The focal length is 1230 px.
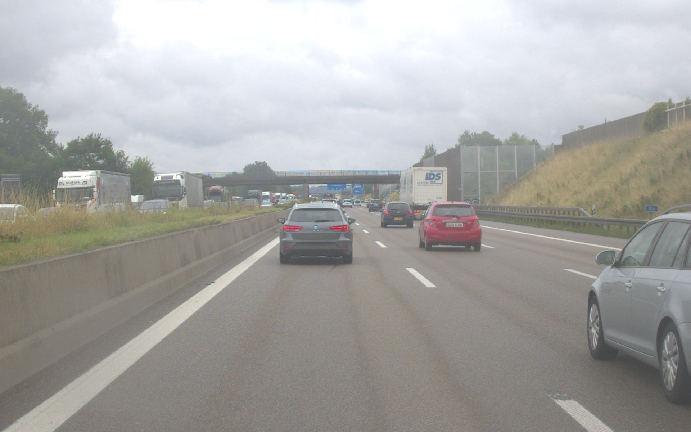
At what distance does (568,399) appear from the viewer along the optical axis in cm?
950

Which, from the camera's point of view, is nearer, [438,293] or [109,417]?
[109,417]

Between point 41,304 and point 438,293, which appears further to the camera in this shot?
point 438,293

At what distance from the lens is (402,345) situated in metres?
13.2

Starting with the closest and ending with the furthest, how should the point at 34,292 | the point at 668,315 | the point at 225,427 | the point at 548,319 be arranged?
1. the point at 225,427
2. the point at 668,315
3. the point at 34,292
4. the point at 548,319

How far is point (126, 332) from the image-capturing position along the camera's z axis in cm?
1392

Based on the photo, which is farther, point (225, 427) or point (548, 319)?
point (548, 319)

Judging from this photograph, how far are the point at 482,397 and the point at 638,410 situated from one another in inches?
46.9

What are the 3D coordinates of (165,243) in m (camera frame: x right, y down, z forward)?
(-2.71, 0.48, 18.71)

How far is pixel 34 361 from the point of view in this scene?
10.2 meters

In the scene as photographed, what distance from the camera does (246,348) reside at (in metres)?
12.6

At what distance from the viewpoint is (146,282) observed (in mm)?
16572

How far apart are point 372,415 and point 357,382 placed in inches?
61.7

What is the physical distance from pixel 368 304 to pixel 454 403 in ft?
27.8

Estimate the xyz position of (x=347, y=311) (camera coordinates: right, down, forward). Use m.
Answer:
(0.06, 1.35, 16.75)

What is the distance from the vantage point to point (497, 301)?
1852 cm

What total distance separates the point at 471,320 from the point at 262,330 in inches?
112

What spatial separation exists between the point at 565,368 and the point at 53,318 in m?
4.73

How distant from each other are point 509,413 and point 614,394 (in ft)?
3.92

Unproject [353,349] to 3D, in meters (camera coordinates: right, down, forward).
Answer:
(0.10, 1.37, 12.37)

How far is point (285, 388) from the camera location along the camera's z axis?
9882 mm

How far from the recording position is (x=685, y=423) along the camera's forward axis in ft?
27.8

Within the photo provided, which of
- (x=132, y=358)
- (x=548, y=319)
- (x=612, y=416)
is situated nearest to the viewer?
(x=612, y=416)
